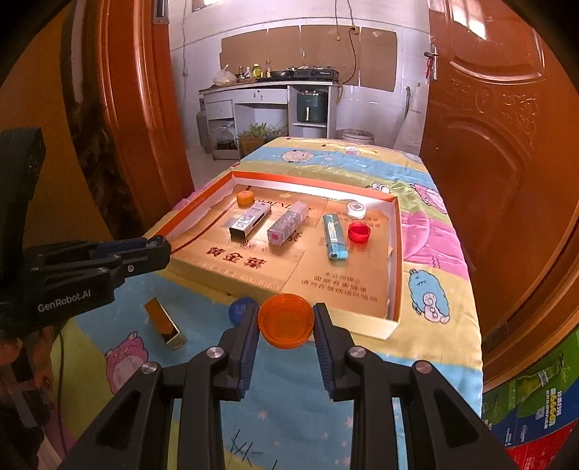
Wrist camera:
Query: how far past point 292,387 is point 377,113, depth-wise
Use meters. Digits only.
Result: 1.491
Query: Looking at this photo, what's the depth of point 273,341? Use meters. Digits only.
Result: 0.105
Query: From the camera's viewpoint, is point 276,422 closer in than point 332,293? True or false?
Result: True
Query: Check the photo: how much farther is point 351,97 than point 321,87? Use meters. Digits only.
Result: 0.248
